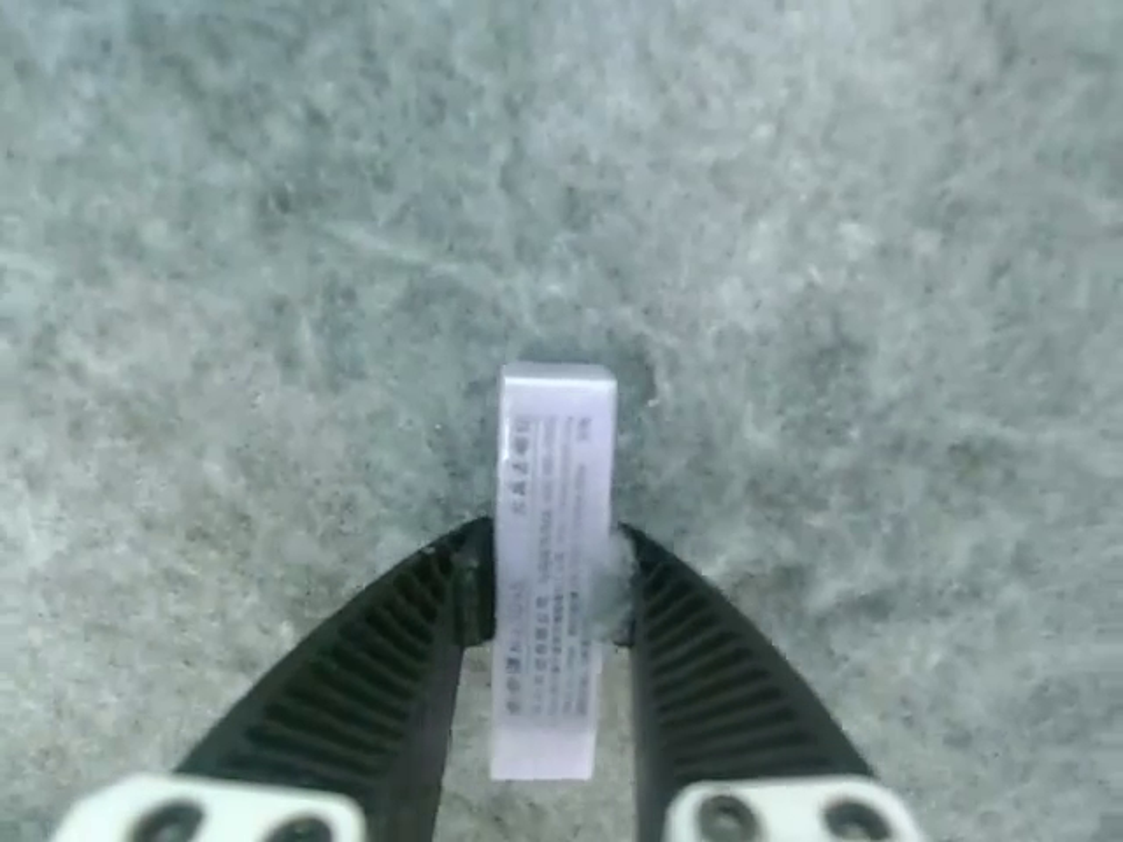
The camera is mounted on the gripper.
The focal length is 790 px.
- i wonder if the white eraser @ (558, 421) is wider than 1 in
- No
- what is distance of the white eraser @ (558, 421) to the camera
Round it.
- 4 in
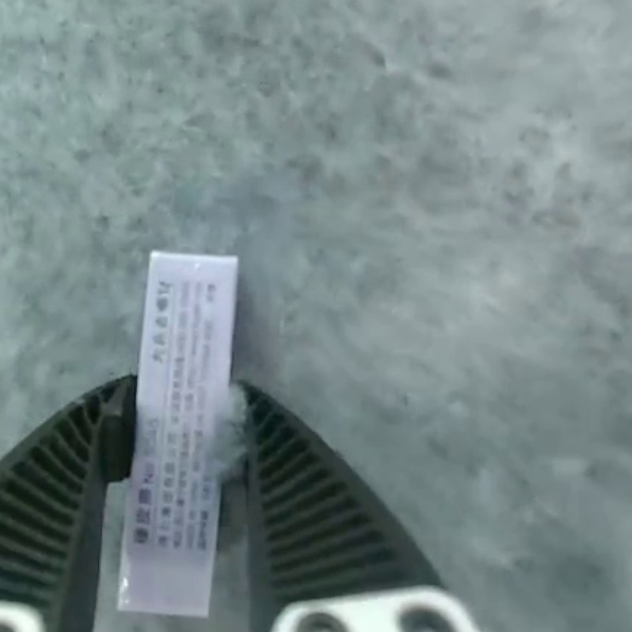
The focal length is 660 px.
- what is distance of the narrow white label @ (180, 432) to the camera
Round it.
- 5 in
